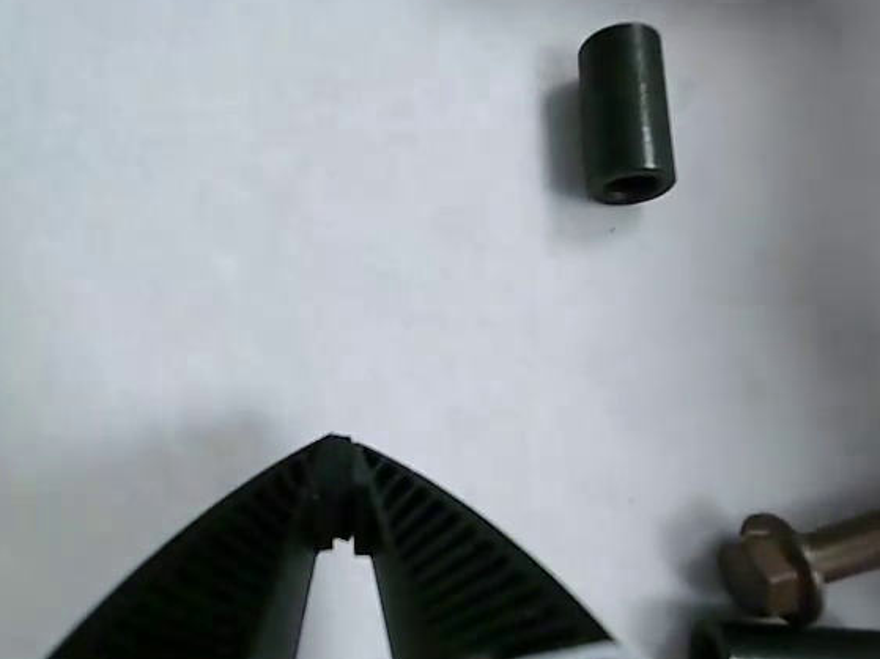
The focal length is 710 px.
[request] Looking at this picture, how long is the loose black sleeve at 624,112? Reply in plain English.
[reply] In the real world, the longest dimension of the loose black sleeve at 624,112 is about 3.9 centimetres.
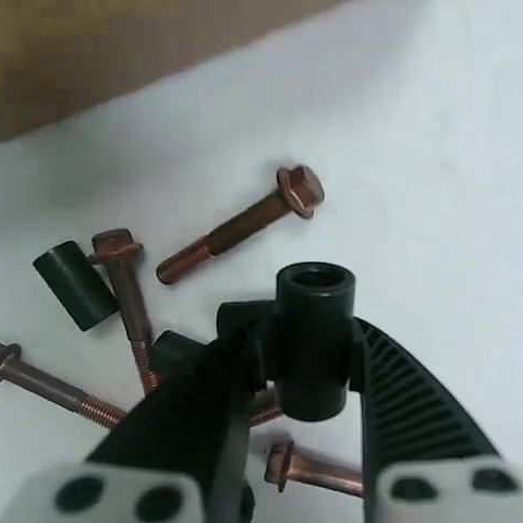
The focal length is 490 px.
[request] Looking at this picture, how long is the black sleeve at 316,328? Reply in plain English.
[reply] In the real world, the longest dimension of the black sleeve at 316,328 is about 4.3 centimetres.
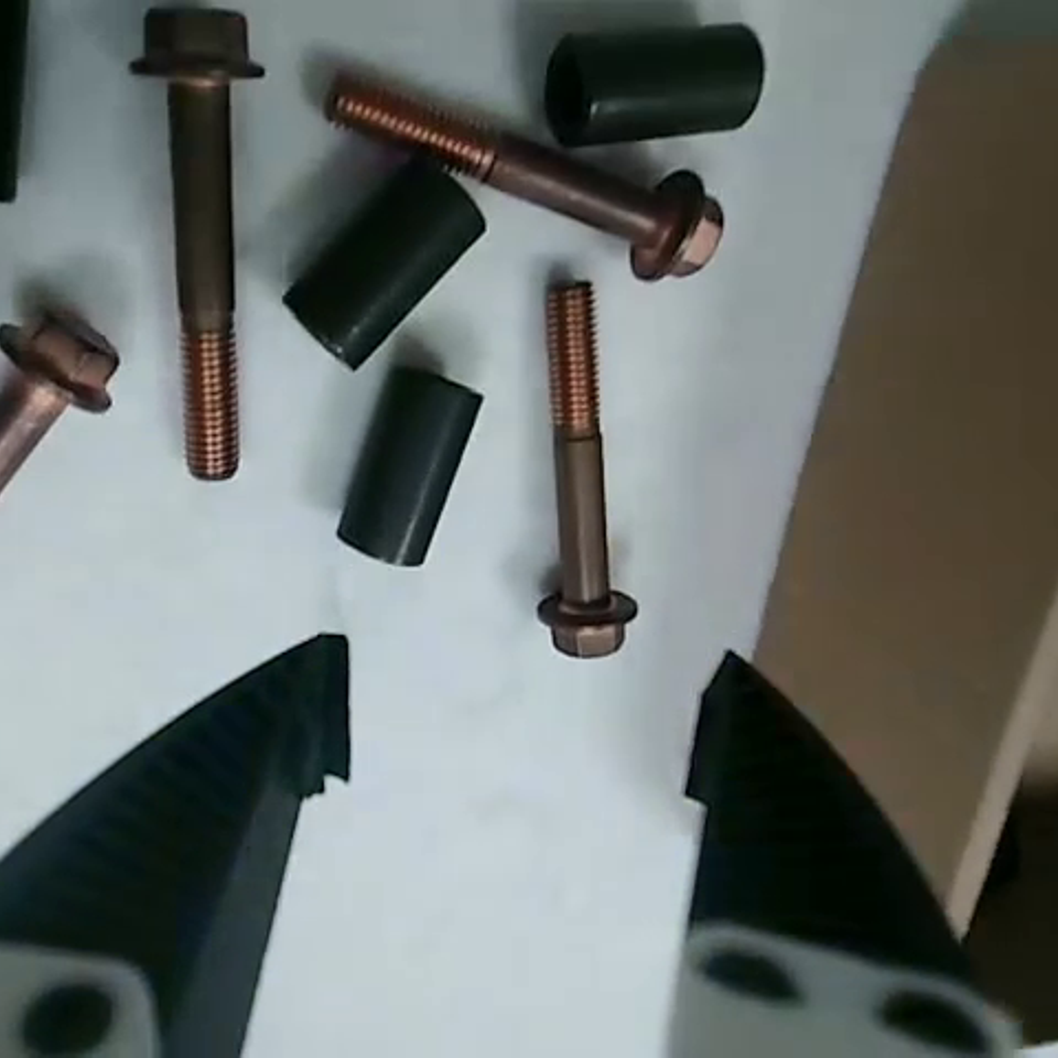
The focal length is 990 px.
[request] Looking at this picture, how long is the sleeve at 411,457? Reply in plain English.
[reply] In the real world, the longest dimension of the sleeve at 411,457 is about 3.5 centimetres.
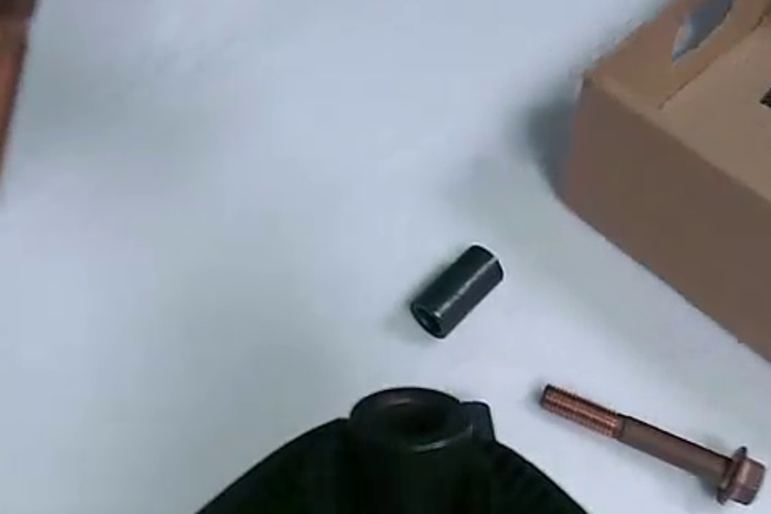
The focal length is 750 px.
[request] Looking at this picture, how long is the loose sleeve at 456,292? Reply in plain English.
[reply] In the real world, the longest dimension of the loose sleeve at 456,292 is about 3.7 centimetres.
